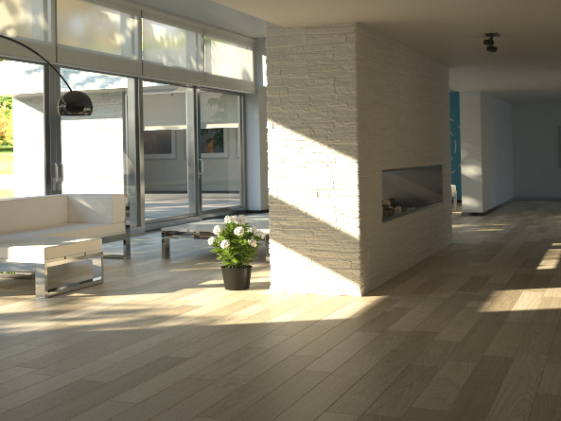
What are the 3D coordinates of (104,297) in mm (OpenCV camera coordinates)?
(-1285, 633, 6132)

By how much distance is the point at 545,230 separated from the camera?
35.5 ft

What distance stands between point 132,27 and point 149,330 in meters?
6.60

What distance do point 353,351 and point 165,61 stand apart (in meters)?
7.88

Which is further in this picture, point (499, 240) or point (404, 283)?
point (499, 240)

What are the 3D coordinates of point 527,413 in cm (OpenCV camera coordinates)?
(95, 78, 336)

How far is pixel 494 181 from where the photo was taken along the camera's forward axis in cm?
1463

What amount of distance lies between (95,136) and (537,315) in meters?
6.29

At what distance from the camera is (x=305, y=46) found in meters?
6.06

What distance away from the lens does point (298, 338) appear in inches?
186

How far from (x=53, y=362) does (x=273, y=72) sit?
2.85 m

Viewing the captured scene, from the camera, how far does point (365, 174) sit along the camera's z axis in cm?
615

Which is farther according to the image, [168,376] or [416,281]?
[416,281]

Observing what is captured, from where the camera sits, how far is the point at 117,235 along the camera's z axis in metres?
8.28

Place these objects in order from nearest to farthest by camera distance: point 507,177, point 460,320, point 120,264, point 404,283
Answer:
point 460,320 < point 404,283 < point 120,264 < point 507,177

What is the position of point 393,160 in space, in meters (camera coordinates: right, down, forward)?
(0.93, -0.42, 6.96)

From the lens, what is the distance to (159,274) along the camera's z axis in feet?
23.8

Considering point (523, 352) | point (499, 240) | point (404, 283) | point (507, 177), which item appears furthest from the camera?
point (507, 177)

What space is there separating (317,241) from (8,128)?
408 centimetres

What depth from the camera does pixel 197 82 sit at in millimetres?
12433

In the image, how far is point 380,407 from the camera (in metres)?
3.46

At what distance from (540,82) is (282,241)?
22.8ft
